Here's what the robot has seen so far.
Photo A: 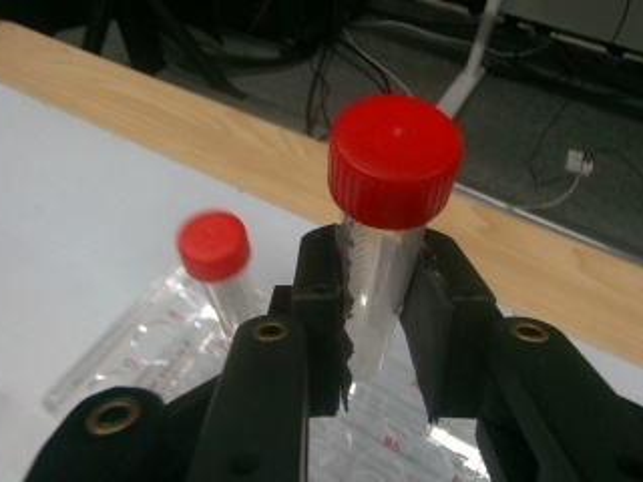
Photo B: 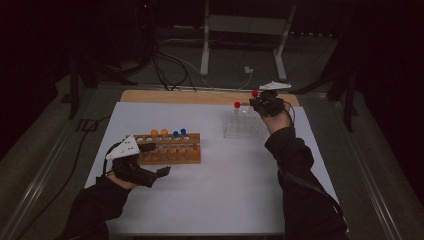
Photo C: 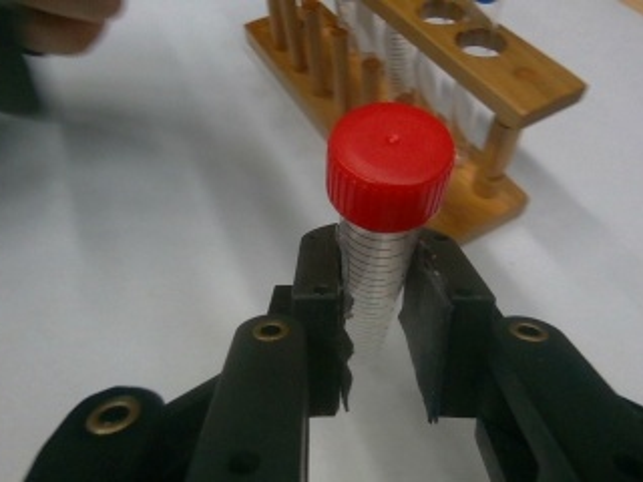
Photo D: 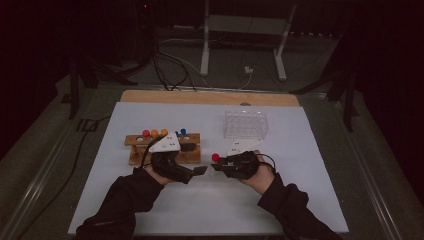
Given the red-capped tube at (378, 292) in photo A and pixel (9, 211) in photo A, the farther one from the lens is pixel (9, 211) in photo A.
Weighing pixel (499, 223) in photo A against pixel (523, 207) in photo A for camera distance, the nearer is pixel (499, 223) in photo A.
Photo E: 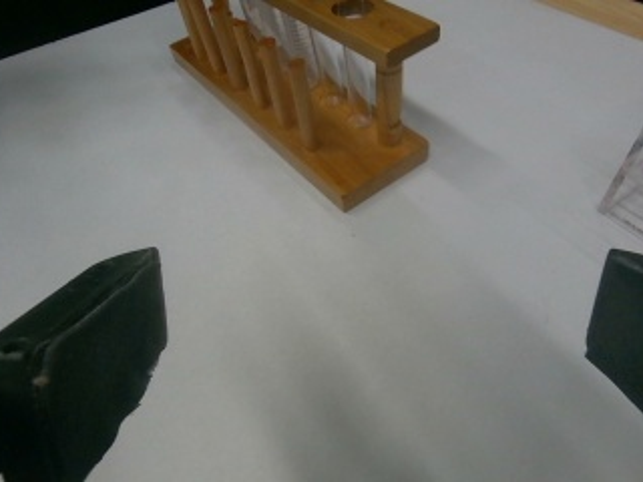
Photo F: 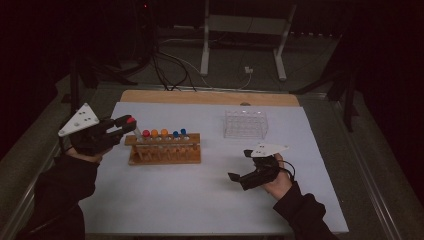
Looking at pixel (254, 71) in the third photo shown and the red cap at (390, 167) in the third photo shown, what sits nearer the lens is the red cap at (390, 167) in the third photo shown.
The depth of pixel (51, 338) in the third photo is 22 cm.
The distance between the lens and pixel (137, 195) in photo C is 27 cm.
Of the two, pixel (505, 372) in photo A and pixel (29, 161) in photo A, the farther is pixel (29, 161) in photo A.
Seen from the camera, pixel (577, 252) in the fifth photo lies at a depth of 22 cm.
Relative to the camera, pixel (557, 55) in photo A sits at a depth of 165 cm.
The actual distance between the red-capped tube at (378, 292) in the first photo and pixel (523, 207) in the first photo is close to 121 cm.
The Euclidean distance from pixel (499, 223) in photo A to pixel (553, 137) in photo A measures 123 cm.
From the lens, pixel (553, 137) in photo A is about 136 cm away.
